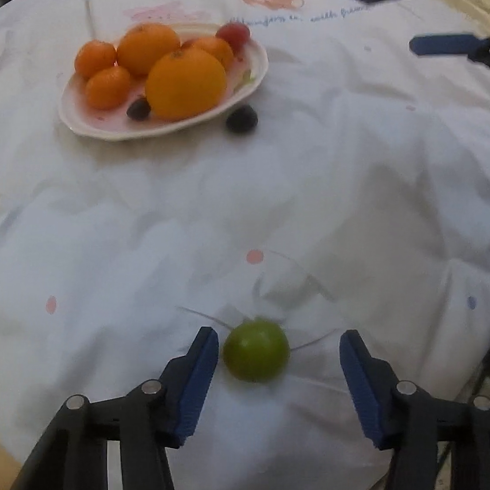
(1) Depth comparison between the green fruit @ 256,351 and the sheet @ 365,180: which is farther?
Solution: The sheet
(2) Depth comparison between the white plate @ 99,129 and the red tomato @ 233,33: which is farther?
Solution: The red tomato
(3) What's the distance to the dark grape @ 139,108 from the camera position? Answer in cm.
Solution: 17.2 cm
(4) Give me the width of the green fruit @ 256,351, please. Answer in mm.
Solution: 31 mm
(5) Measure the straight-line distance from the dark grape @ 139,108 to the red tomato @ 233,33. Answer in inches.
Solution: 4.6 in
